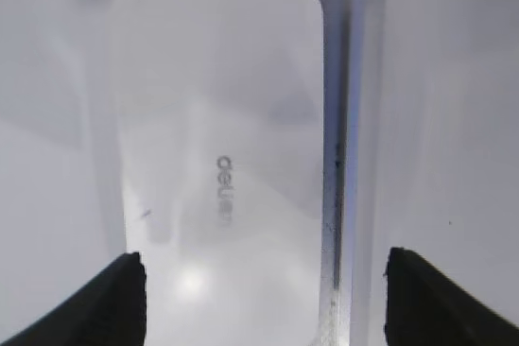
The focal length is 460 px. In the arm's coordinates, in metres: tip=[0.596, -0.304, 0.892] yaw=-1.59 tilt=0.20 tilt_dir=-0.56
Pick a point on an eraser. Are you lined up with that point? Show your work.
Eraser: pixel (216, 181)
Where the gripper would land: (254, 239)
Gap right in the picture: about -0.011 m
Gap up in the picture: about 0.019 m
Picture right, in the arm's axes = (cos(yaw), sin(yaw)) = (cos(-1.59), sin(-1.59)) = (-0.019, -1.000)
Picture up, in the arm's axes = (-sin(yaw), cos(yaw)) = (1.000, -0.019)
Move = gap right * picture right + gap up * picture up = -0.011 * (-0.019, -1.000) + 0.019 * (1.000, -0.019) = (0.019, 0.011) m
New position = tip + move = (0.596, -0.304) + (0.019, 0.011) = (0.615, -0.293) m
Distance to move = sqrt(0.019^2 + 0.011^2) = 0.022 m
Lined up (within 0.02 m)? 0.022 >= 0.02, so no
